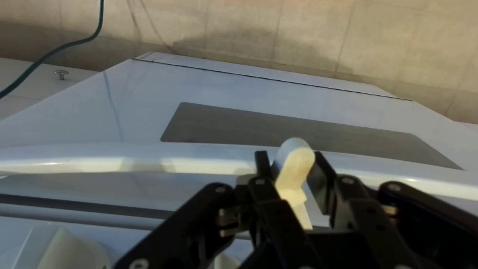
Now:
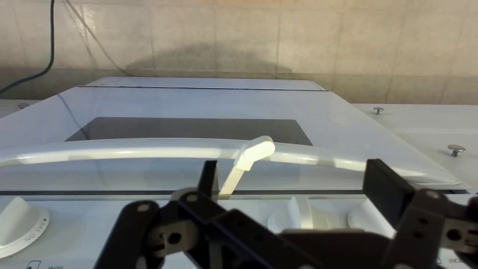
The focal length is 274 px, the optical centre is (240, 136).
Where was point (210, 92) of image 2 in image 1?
[285, 85]
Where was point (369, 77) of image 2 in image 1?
[433, 89]
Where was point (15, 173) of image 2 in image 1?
[135, 175]
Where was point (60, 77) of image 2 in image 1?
[96, 45]
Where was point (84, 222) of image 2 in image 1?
out of view
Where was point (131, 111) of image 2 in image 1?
[216, 99]
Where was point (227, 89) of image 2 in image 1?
[301, 85]
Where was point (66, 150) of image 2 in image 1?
[236, 157]
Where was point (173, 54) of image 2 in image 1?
[228, 36]
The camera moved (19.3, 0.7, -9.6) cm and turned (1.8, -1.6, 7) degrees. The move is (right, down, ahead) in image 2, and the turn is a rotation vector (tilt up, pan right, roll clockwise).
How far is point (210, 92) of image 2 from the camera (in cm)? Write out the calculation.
In image 1: (285, 85)
Lens distortion: small
Corrected for the turn = (285, 85) rotated by (-1.8, 1.6, -7) degrees = (287, 88)
Shift in x = 287 - 210 = 77 px
Pixels from centre = 287 - 240 = 47 px
Depth = (focal length × move right - pixels from centre × move ahead) / shift = (274 × 19.3 - 47 × (-9.6)) / 77 = (5288.2 - (-451.2)) / 77 = 5739.4 / 77 = 74.5 cm
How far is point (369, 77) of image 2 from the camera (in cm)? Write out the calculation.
In image 1: (433, 89)
Lens distortion: small
Corrected for the turn = (433, 89) rotated by (-1.8, 1.6, -7) degrees = (437, 73)
Shift in x = 437 - 369 = 68 px
Pixels from centre = 437 - 240 = 197 px
Depth = (focal length × move right - pixels from centre × move ahead) / shift = (274 × 19.3 - 197 × (-9.6)) / 68 = (5288.2 - (-1891.2)) / 68 = 7179.4 / 68 = 105.6 cm
